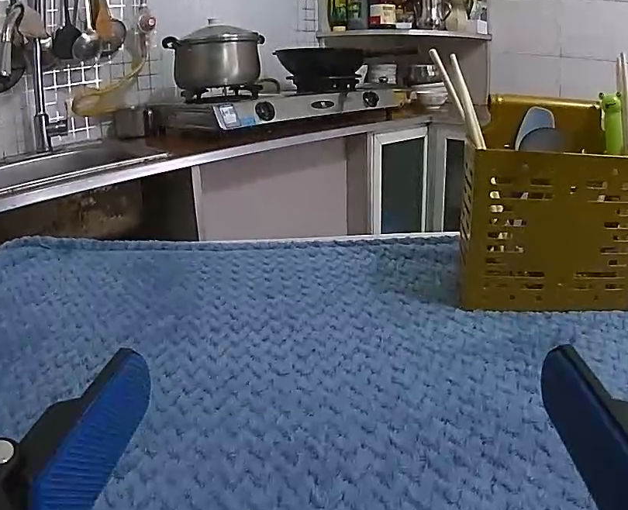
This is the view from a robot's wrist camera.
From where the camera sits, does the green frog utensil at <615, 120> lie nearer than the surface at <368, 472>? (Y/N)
N
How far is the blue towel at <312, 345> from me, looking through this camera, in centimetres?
33.6 centimetres
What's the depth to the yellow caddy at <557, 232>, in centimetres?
33.2 centimetres
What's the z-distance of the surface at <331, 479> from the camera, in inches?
8.7 inches
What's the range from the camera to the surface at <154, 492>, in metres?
0.211 metres
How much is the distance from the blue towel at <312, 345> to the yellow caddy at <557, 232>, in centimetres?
20.2 centimetres
